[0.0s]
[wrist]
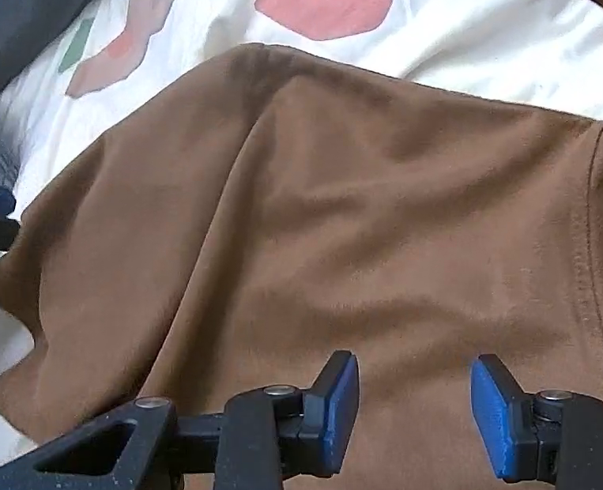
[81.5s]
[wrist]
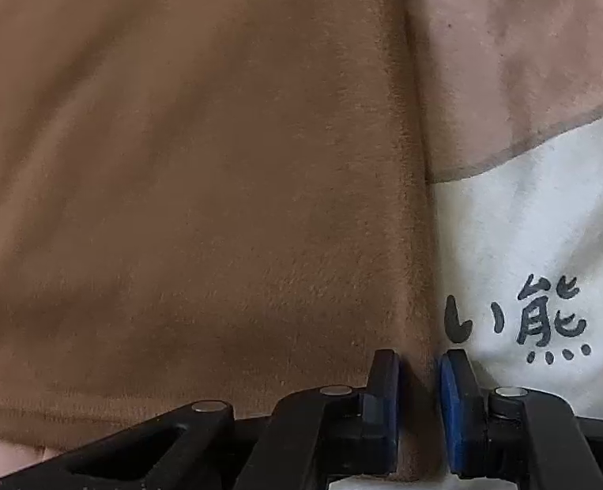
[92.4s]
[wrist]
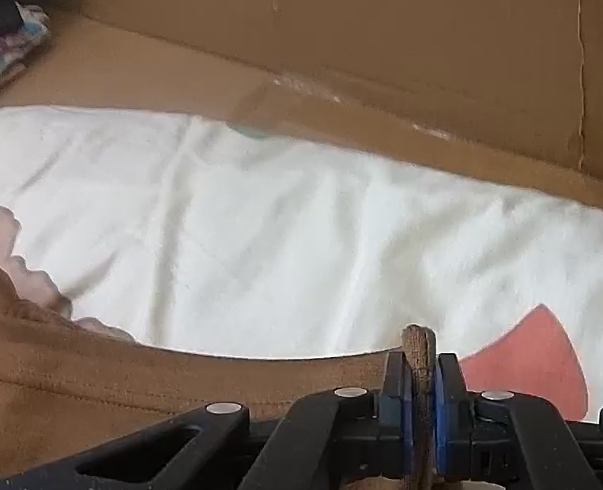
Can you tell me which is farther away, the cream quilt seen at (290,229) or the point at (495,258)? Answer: the cream quilt seen at (290,229)
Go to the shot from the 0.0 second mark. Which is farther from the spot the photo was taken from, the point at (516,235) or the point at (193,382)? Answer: the point at (193,382)
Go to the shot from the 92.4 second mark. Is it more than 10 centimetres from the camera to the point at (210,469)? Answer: no
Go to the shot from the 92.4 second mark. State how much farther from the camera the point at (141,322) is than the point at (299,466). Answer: 17.5 centimetres
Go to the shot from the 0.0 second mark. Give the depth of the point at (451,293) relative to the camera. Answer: 23.0 centimetres
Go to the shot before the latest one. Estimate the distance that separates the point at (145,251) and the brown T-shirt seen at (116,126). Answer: 5.0 centimetres
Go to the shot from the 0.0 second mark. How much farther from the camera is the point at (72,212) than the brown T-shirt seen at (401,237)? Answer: 8.9 centimetres
